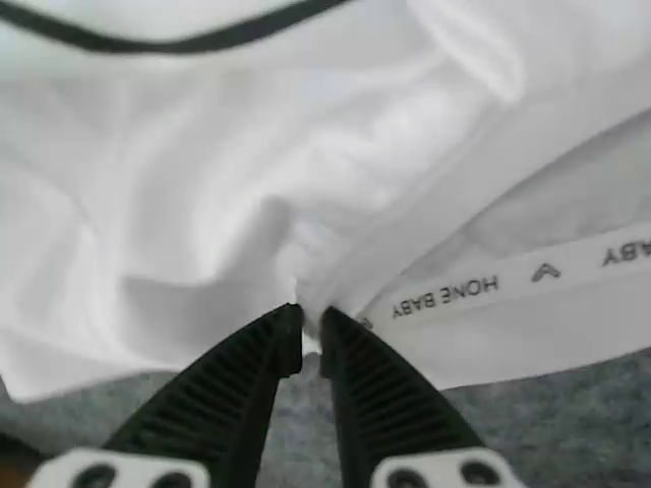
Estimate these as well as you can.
In this image, the depth of point (111, 419) is roughly 202 millimeters.
From the viewpoint, point (536, 401) is farther than point (136, 471) by approximately 81 millimeters.
The photo places point (409, 378) at a depth of 99 millimeters.
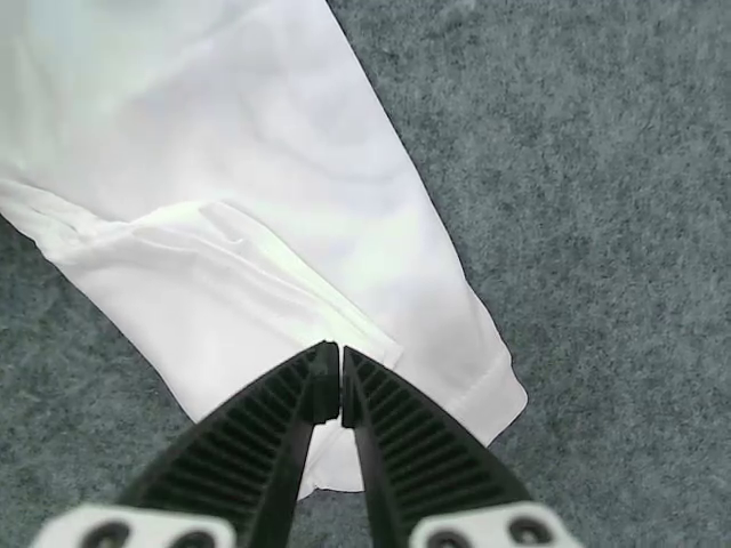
In this image, the depth of point (637, 155) is roughly 236 millimeters.
The photo places point (53, 297) at a depth of 198 millimeters.
